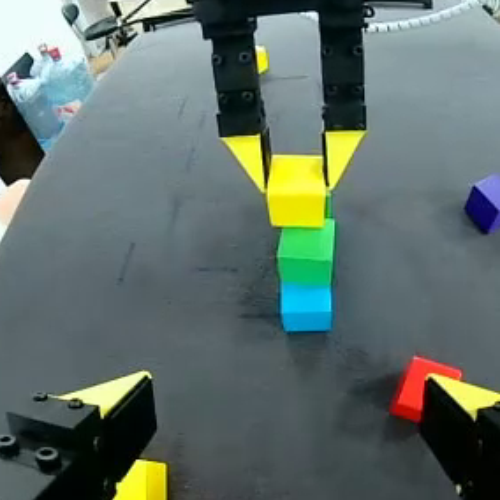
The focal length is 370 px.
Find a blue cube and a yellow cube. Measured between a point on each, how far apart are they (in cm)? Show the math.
Blue cube: at (307, 305), depth ≈ 21.7 cm
Yellow cube: at (294, 192), depth ≈ 19.1 cm
Gap across the image ≈ 6.3 cm
Depth gap = 21.7 − 19.1 = 2.6 cm
Straight-line distance = √(gap across the image² + depth gap²) = √(6.3² + 2.6²) = 6.8 cm
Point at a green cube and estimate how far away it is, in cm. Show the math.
Position in the image: (307, 249)
Opposite edges: (307, 227), (307, 284)
Apparent size = 284 − 227 = 57 px
True size ≈ 3.2 cm
Distance = focal length × true size ÷ apparent size = 370 × 3.2 ÷ 57 = 20.8 cm
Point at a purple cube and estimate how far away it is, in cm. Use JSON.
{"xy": [493, 199], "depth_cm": 24.7}
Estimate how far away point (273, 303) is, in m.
0.253
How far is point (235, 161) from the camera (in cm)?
34.1
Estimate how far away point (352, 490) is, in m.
0.177
